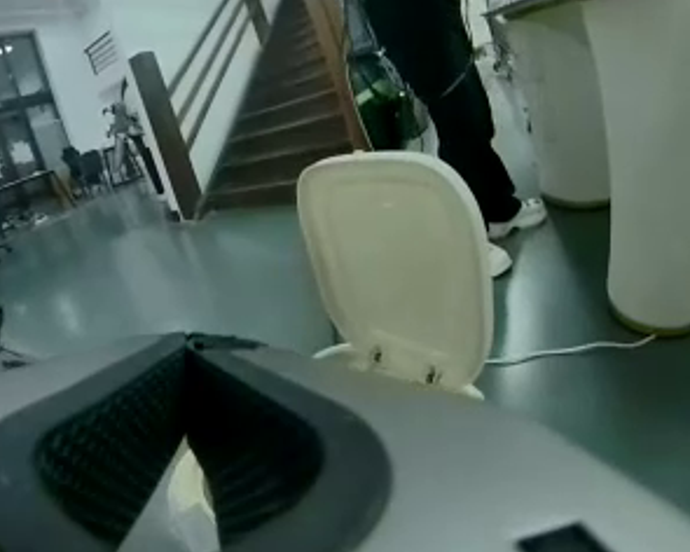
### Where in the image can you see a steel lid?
can't see any steel lid

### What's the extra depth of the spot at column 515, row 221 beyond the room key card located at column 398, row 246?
not visible

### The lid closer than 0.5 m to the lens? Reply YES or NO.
YES

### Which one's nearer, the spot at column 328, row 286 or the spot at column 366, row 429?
the spot at column 366, row 429

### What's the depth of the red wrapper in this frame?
not in this picture

